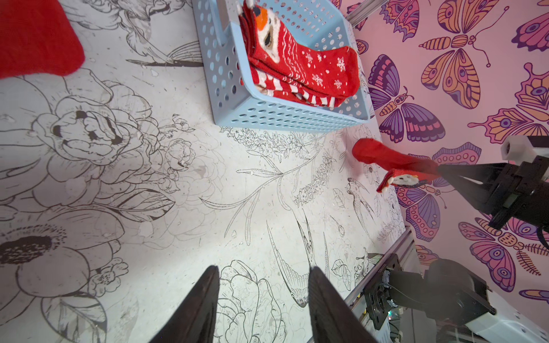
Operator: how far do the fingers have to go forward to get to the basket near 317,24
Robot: I'd say 390 millimeters.
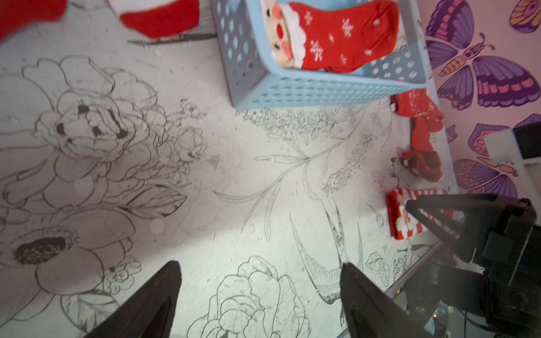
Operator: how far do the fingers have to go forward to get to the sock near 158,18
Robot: I'd say 148 millimeters.
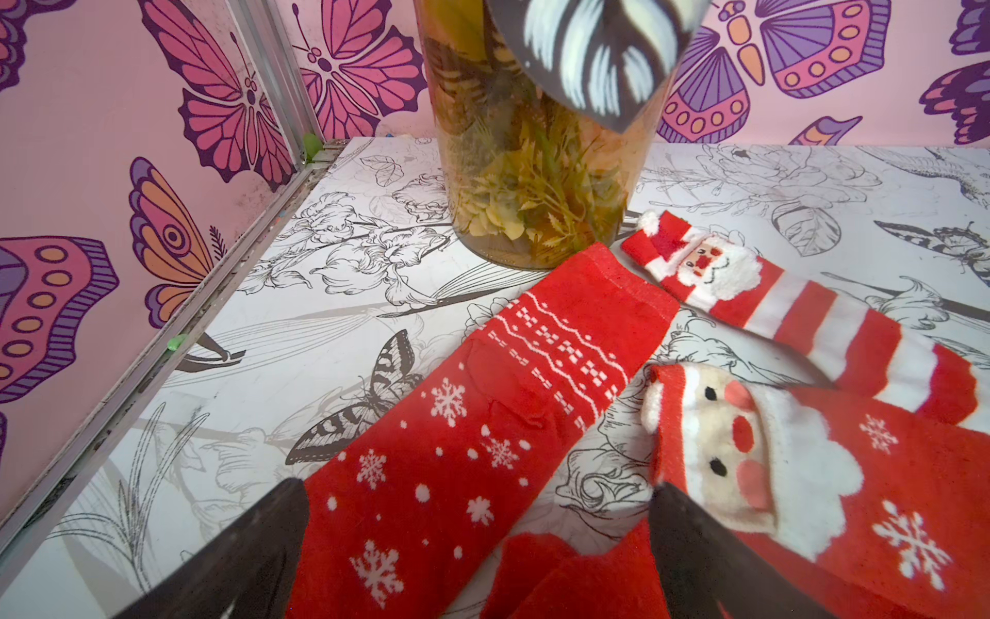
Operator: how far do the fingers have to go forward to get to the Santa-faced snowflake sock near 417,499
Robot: I'd say 41 millimeters.
